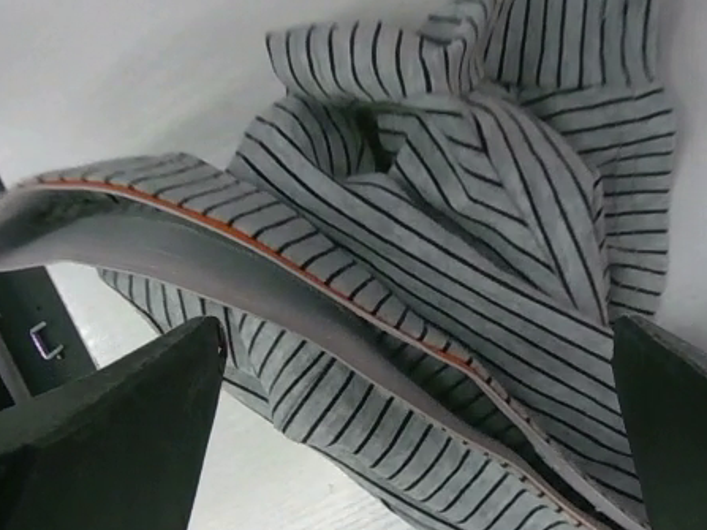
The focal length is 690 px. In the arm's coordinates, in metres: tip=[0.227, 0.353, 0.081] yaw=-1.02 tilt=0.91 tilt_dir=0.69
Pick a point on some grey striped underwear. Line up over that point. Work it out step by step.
Grey striped underwear: at (418, 246)
Spot straight below the gripper: (431, 320)
Gap right in the picture ≈ -0.005 m
Gap up in the picture ≈ 0.018 m
Picture right, in the arm's axes = (cos(yaw), sin(yaw)) = (cos(-1.02), sin(-1.02)) = (0.523, -0.852)
Picture up, in the arm's axes = (-sin(yaw), cos(yaw)) = (0.852, 0.523)
Move = gap right × picture right + gap up × picture up = -0.005 × (0.523, -0.852) + 0.018 × (0.852, 0.523) = (0.013, 0.014) m
Target = tip + move = (0.227, 0.353) + (0.013, 0.014) = (0.240, 0.367) m
Length of the move = √(0.013² + 0.014²) = 0.019 m
Lined up already (within 0.02 m)? 0.019 < 0.02, so yes
